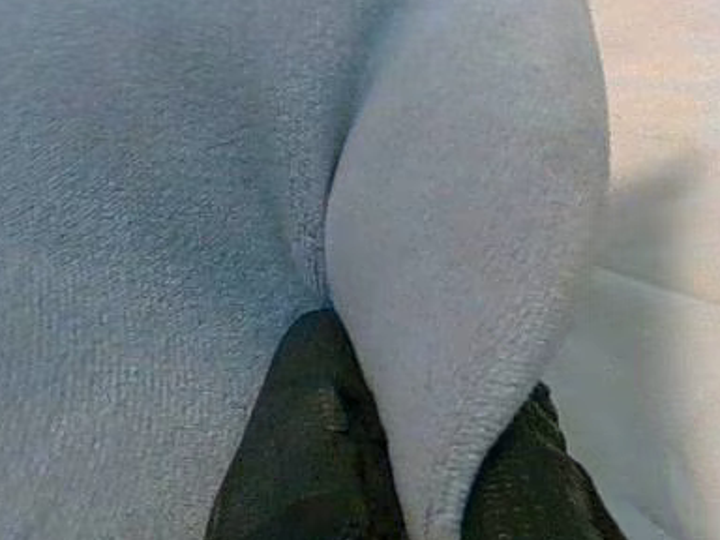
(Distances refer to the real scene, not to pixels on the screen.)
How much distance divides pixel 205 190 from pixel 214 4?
2.4cm

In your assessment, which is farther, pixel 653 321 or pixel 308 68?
pixel 653 321

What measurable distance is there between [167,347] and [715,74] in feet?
1.336

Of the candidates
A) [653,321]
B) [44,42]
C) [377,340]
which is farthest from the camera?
[653,321]

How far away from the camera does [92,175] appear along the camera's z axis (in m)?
0.095

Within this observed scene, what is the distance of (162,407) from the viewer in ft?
0.289

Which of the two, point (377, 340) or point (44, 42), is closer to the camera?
point (377, 340)

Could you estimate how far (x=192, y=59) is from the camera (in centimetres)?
9.7

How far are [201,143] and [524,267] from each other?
0.047m

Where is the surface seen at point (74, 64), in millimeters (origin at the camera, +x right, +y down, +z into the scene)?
(-36, -26, 96)

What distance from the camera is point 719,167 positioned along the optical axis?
36.0cm

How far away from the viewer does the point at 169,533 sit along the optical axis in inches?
3.19

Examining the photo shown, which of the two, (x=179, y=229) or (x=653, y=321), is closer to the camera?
(x=179, y=229)

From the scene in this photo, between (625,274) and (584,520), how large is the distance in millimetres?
286

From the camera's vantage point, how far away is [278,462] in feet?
0.219

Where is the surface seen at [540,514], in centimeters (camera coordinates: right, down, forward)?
(1.4, 1.9, 6.1)

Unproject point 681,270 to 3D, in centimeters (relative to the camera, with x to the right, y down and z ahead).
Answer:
(13.2, 0.1, 31.9)

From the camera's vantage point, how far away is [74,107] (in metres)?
0.095

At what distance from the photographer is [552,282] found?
69 millimetres

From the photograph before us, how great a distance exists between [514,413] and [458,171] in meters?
0.026

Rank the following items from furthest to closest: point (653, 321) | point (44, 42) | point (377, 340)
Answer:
point (653, 321)
point (44, 42)
point (377, 340)

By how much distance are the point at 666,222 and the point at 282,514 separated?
0.319m

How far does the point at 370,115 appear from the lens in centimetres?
9.3
